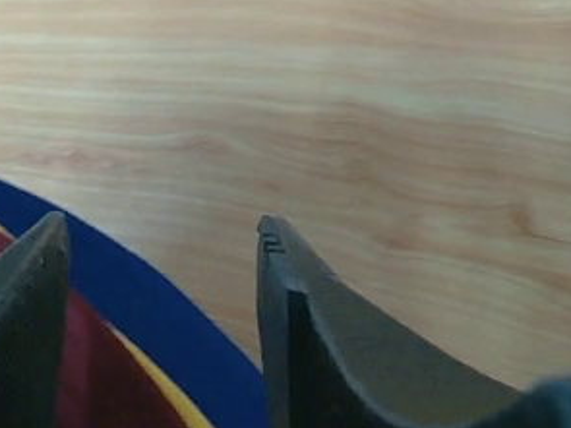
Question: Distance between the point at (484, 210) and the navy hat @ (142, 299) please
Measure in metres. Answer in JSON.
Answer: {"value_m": 0.117}

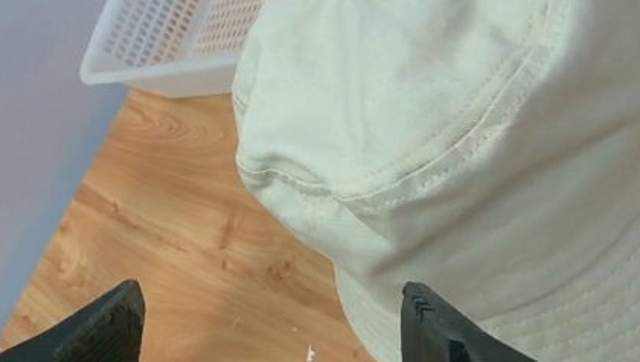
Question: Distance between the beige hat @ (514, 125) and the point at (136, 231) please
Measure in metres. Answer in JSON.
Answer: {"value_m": 0.588}

